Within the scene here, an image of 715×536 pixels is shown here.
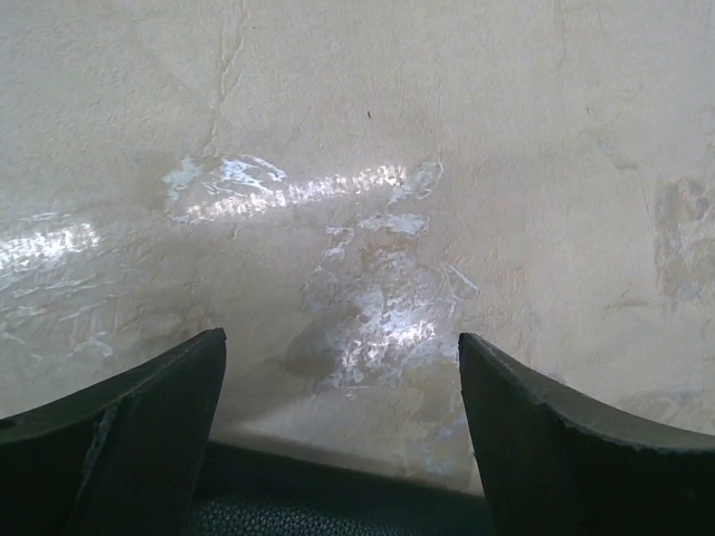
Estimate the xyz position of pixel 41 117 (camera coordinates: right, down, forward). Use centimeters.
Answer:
(-10.8, -5.2, 14.4)

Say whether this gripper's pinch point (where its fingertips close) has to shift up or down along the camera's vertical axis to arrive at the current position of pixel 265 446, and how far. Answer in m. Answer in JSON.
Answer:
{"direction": "down", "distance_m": 0.048}

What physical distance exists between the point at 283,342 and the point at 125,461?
96mm

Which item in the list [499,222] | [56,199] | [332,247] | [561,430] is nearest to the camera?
[561,430]

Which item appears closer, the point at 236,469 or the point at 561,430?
the point at 561,430

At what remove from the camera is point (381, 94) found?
187mm

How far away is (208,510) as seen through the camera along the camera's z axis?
0.149m

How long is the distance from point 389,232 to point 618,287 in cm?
14.6

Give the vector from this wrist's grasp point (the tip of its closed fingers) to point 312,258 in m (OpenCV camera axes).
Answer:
(-0.014, -0.030, 0.033)

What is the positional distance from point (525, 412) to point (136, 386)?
0.082m

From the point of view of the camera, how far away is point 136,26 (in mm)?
153

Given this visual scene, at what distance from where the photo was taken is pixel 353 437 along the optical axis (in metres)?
0.192

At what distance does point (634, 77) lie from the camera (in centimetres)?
24.1

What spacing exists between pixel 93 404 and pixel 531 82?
224 millimetres

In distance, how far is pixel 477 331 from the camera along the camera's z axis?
0.212 metres

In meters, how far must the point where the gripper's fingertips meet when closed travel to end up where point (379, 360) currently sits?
0.051

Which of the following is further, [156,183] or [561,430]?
[156,183]

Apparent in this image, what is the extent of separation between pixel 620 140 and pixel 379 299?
16.8 cm

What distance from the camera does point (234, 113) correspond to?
0.546 ft

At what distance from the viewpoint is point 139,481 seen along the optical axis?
89 mm

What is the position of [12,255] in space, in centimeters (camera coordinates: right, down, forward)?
(-11.8, -0.5, 14.4)

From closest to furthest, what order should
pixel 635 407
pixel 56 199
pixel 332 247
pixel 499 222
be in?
pixel 56 199, pixel 332 247, pixel 499 222, pixel 635 407

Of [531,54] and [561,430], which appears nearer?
[561,430]

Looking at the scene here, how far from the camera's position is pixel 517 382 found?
9.7 centimetres

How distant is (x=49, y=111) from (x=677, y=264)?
324 mm

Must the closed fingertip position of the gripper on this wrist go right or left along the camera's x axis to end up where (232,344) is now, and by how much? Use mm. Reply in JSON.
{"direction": "left", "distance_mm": 44}

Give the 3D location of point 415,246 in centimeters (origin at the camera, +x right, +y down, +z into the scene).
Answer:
(2.3, -1.1, 19.8)
